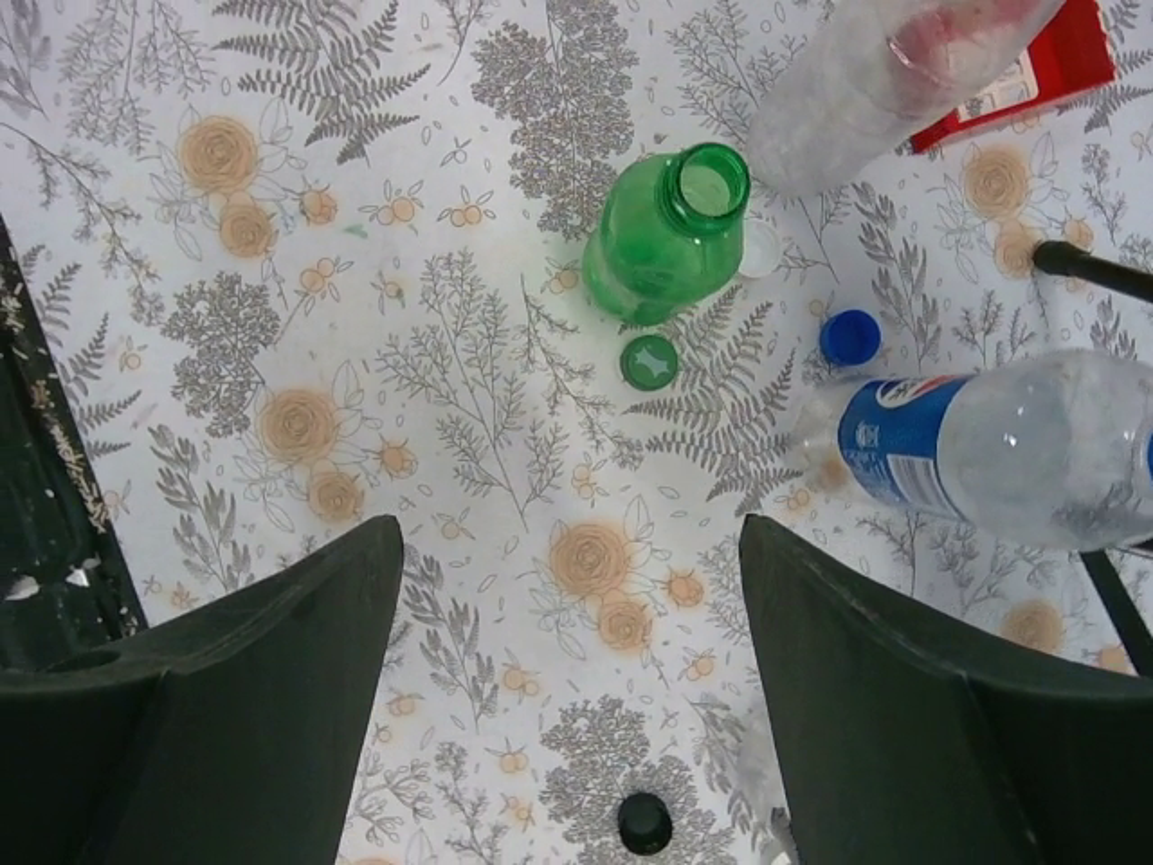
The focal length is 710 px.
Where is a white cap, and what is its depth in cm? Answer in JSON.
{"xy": [762, 244], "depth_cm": 38.8}
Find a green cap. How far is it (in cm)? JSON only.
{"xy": [651, 361], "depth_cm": 37.5}
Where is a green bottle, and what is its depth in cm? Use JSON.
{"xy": [667, 244], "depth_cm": 25.2}
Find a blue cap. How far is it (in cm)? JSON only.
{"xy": [851, 334], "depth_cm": 38.5}
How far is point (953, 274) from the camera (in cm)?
40.0
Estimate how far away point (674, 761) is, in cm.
39.8
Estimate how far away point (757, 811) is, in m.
0.40
